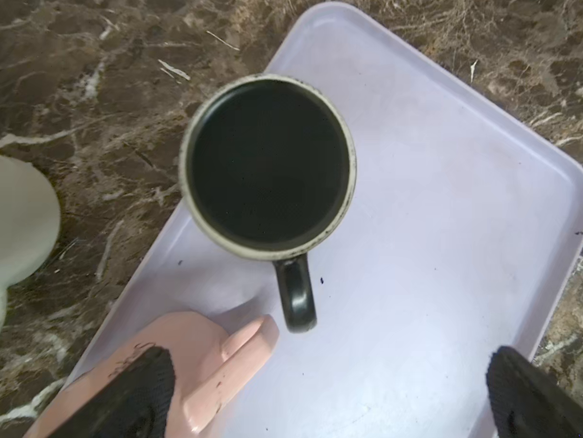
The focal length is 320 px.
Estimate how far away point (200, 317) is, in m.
0.22
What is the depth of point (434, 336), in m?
0.24
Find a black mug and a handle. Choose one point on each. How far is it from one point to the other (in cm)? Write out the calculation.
Black mug: at (268, 154), depth ≈ 14.6 cm
Handle: at (249, 346), depth ≈ 17.4 cm
Difference across the image ≈ 9.6 cm
Depth difference = 17.4 − 14.6 = 2.8 cm
Total distance = √(difference across the image² + depth difference²) = √(9.6² + 2.8²) = 10.0 cm
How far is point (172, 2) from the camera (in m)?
0.25
